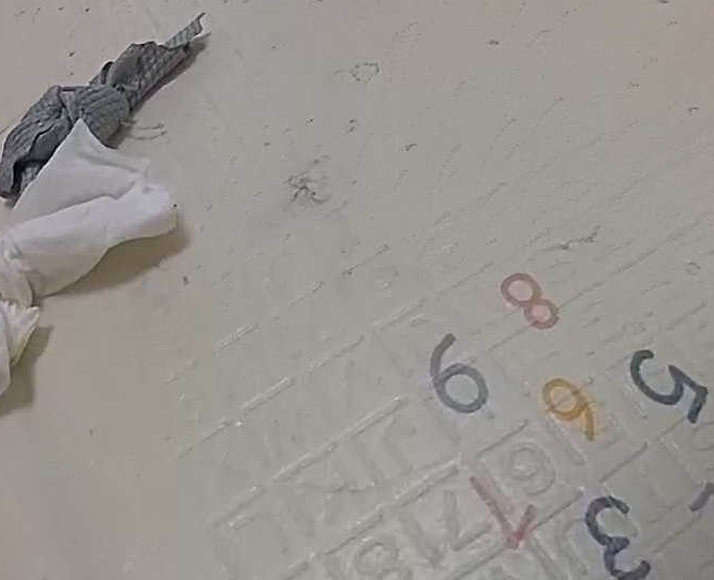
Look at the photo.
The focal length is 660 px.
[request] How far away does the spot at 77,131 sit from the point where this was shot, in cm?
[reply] 24.2
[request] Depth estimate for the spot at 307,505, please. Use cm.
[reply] 17.3
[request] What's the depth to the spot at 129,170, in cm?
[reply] 24.9
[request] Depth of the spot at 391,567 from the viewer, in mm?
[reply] 160
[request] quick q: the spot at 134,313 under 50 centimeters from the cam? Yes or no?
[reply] yes
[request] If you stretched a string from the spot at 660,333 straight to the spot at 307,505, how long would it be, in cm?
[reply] 11.7
